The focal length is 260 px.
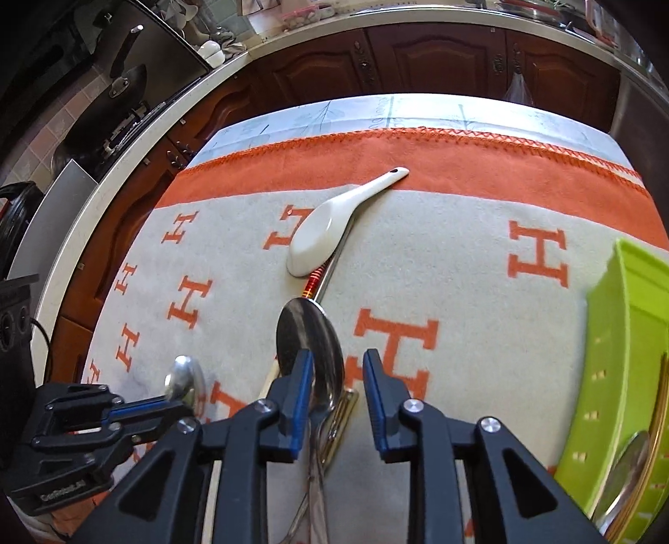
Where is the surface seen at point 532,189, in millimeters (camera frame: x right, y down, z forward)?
(152, -67, 150)

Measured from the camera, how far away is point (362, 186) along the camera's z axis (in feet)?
0.59

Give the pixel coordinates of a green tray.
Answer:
[628, 336]

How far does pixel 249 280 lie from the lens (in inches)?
7.35

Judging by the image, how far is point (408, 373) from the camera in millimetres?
122

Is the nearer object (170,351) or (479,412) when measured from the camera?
(479,412)

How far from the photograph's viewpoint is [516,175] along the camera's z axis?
16.0 centimetres

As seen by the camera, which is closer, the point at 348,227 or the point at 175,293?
the point at 348,227

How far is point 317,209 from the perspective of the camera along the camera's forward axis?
6.87 inches

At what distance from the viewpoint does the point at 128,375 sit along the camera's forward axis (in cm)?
18.5

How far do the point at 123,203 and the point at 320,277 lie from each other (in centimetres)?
45.2

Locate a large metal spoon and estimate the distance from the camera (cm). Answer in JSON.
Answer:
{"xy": [309, 336], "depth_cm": 12.3}

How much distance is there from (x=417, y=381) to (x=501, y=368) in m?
0.05

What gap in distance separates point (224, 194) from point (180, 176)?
17.3 centimetres

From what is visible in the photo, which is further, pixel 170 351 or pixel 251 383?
pixel 170 351

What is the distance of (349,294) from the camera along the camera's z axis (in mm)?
155

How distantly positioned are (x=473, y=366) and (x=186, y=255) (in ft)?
0.86

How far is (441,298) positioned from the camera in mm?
136

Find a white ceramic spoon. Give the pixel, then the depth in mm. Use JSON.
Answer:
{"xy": [332, 222], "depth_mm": 163}

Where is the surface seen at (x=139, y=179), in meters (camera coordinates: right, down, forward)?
(-0.378, -0.188, 0.377)
